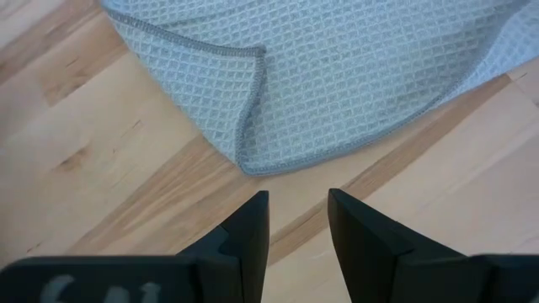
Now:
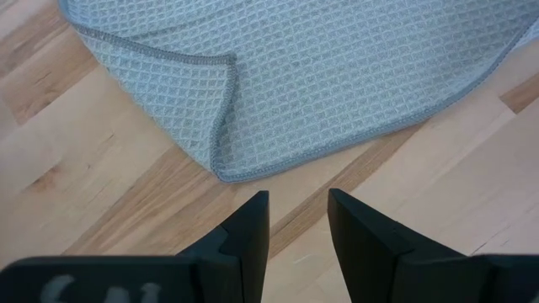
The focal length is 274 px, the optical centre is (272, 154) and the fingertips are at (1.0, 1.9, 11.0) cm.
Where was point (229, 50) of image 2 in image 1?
[258, 43]
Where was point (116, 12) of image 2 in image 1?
out of view
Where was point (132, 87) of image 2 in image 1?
[161, 75]
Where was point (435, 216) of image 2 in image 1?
[458, 223]
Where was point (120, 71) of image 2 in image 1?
[149, 58]
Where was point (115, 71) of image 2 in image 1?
[145, 59]
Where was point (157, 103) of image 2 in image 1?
[184, 92]
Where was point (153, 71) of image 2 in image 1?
[182, 60]
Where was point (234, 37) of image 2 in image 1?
[264, 29]
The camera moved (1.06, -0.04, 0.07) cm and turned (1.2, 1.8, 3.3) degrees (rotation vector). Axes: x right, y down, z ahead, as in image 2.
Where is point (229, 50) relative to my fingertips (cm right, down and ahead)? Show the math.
Same point in image 1: (258, 43)
Lens distortion: small
Without the rotation = (258, 43) rotated by (-1.2, -1.8, -3.3) degrees = (243, 51)
Disparity in x = 243 - 229 = 14 px
Pixels from centre = 243 - 272 = -29 px
Depth = (focal length * move right - pixels from centre * move ahead) / disparity = (274 * 1.06 - (-29) * 0.07) / 14 = (290.44 - (-2.03)) / 14 = 292.47 / 14 = 20.9 cm
Right of the camera = (x - centre x) * depth / focal length = (229 - 272) * 20.9 / 274 = -3.3 cm
Down from the camera = (y - centre y) * depth / focal length = (50 - 154) * 20.9 / 274 = -7.9 cm
From the fingertips = (right, down, depth) - fingertips = (-3.3, -7.9, 20.9) - (1.0, 1.9, 11.0) = (-4.3, -9.8, 9.9) cm
Is that point where the fingertips would close? no
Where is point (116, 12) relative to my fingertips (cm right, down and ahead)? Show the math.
Same point in image 1: out of view, so can't triangulate
Depth by eye: about 21.1 cm
Right of the camera: about -12.2 cm
Down from the camera: about -11.1 cm
From the fingertips = (right, down, depth) - fingertips = (-12.2, -11.1, 21.1) - (1.0, 1.9, 11.0) = (-13.2, -13.0, 10.1) cm
Is that point where the fingertips would close? no
